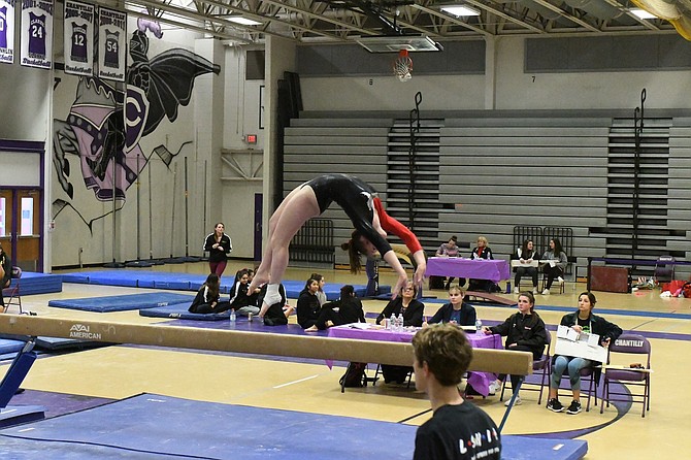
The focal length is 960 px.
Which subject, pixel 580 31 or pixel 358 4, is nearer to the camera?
pixel 358 4

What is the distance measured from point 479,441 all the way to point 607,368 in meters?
6.61

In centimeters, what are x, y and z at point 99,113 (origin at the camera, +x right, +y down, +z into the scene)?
(-611, -288, 2373)

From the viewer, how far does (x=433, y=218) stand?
80.8ft

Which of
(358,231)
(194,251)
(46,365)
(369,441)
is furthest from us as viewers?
(194,251)

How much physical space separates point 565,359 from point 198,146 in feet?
63.2

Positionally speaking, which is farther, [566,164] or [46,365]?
[566,164]

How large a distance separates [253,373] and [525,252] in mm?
12550

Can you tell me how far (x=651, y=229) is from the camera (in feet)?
73.5

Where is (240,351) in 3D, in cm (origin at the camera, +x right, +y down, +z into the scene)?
(-78, 90, 714)

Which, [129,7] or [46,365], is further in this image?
[129,7]

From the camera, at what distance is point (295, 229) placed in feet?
21.4

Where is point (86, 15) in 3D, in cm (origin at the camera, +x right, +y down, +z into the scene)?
(-573, -473, 2111)

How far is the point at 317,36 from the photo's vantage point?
26.6m

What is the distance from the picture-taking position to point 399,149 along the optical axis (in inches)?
981

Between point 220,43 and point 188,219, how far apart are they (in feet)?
16.8

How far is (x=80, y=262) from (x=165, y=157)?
4.07m

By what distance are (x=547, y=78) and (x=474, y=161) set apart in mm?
2695

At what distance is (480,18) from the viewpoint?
2352 centimetres

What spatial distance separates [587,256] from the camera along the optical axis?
2277cm

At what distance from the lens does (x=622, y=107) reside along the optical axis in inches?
904

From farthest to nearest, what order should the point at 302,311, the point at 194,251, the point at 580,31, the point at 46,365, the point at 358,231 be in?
the point at 194,251 > the point at 580,31 > the point at 302,311 > the point at 46,365 > the point at 358,231

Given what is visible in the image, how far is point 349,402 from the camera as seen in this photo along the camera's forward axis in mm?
9938
